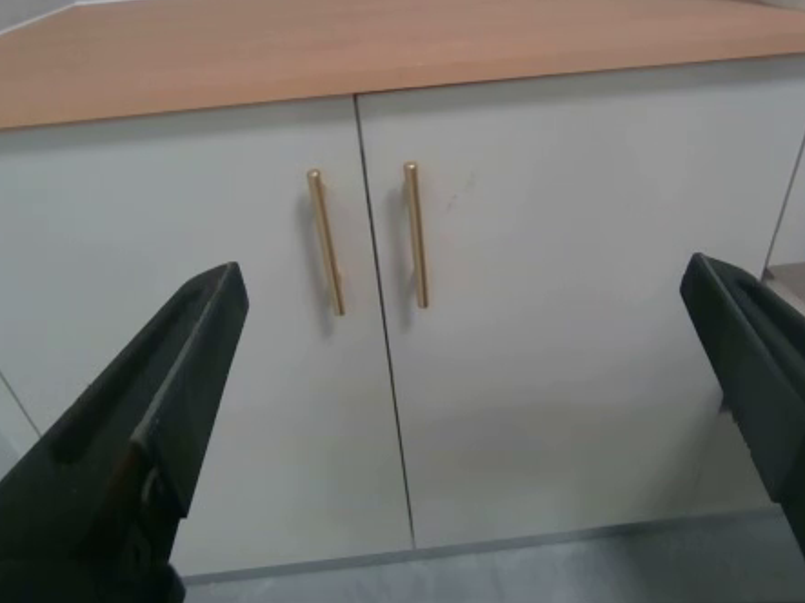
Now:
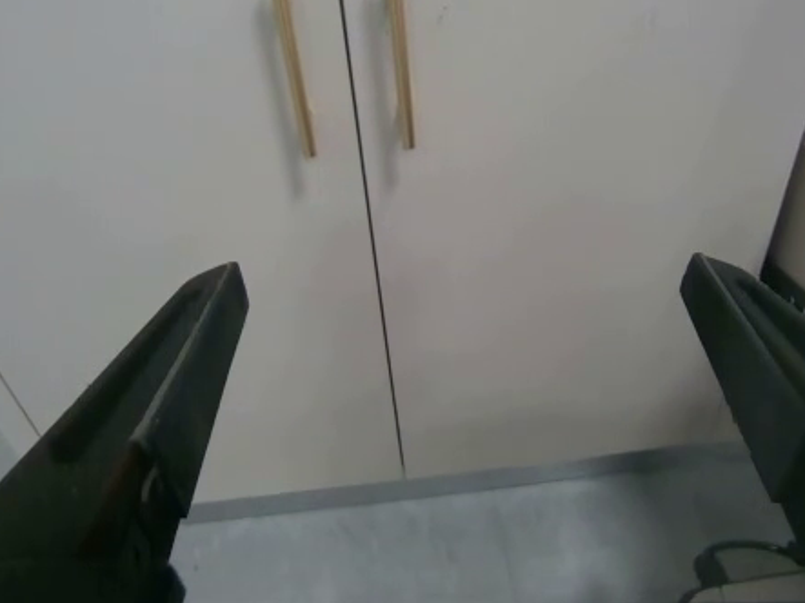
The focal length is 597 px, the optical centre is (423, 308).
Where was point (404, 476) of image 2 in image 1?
[413, 545]
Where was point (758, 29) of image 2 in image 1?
[721, 205]
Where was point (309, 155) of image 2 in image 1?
[339, 312]
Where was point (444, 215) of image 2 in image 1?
[452, 347]
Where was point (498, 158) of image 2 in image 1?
[499, 305]
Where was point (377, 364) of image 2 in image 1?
[391, 459]
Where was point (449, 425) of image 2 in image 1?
[454, 505]
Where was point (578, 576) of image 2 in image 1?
out of view
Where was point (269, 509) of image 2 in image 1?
[292, 569]
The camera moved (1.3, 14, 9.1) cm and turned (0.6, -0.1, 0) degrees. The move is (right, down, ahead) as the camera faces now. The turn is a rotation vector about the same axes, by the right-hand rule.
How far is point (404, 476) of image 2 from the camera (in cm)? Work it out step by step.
Match in image 1: (413, 545)
Lens distortion: small
With the camera's turn undone = (413, 545) rotated by (-0.6, 0.1, 0) degrees = (414, 552)
Parallax in y = 552 - 476 = 76 px
Pixels from centre = 552 - 308 = 244 px
Depth = (focal length * move down - pixels from centre * move ahead) / parallax = (597 * 14 - 244 * 9.1) / 76 = (8358 - 2220.4) / 76 = 6137.6 / 76 = 80.8 cm
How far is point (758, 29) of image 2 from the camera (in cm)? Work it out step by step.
Match in image 1: (721, 205)
Lens distortion: small
With the camera's turn undone = (721, 205) rotated by (-0.6, 0.1, 0) degrees = (722, 211)
Parallax in y = 211 - 29 = 182 px
Pixels from centre = 211 - 308 = -97 px
Depth = (focal length * move down - pixels from centre * move ahead) / parallax = (597 * 14 - (-97) * 9.1) / 182 = (8358 - (-882.7)) / 182 = 9240.7 / 182 = 50.8 cm
